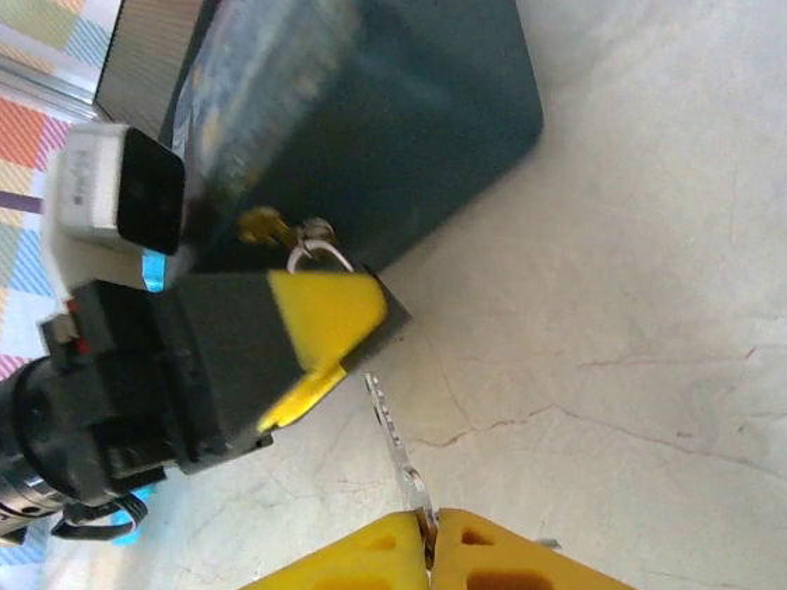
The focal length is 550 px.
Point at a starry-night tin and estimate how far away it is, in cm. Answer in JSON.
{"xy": [399, 112], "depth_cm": 16.0}
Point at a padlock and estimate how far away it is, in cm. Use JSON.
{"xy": [304, 243], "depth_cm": 19.6}
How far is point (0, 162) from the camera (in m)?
0.733
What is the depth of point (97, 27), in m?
0.670
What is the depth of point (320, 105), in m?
0.155
